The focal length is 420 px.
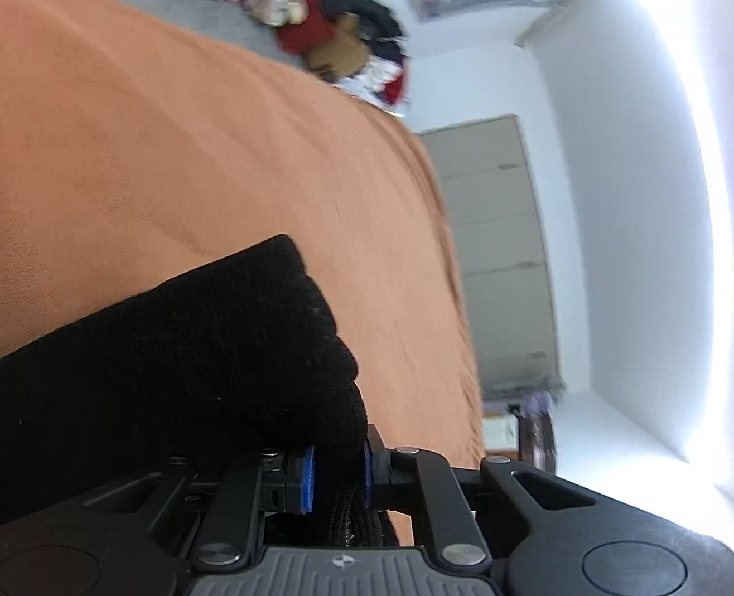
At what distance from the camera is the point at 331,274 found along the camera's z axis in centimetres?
43.5

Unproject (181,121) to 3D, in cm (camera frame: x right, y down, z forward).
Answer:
(-12.0, -11.9, 23.8)

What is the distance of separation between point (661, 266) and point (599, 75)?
4.805ft

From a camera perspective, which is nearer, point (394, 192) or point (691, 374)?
point (394, 192)

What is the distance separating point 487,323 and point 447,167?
1495 millimetres

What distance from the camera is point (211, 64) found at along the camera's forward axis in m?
0.273

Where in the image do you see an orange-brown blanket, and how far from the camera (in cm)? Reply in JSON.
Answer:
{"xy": [116, 145], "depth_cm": 18.7}

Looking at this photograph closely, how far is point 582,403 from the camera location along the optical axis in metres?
3.496

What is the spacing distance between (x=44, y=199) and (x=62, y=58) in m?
0.084

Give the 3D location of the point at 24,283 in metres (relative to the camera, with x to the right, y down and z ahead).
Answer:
(-0.143, -0.010, 0.131)

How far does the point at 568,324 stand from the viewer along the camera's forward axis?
3.623 meters

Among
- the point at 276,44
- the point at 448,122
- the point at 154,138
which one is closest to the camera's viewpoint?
the point at 154,138

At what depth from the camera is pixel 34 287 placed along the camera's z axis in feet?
0.445

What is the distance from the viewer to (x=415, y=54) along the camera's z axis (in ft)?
10.662

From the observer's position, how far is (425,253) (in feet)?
3.025

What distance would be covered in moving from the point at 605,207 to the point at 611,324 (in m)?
1.023

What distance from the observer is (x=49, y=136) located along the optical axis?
0.145 metres

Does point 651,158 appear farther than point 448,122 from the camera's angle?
No
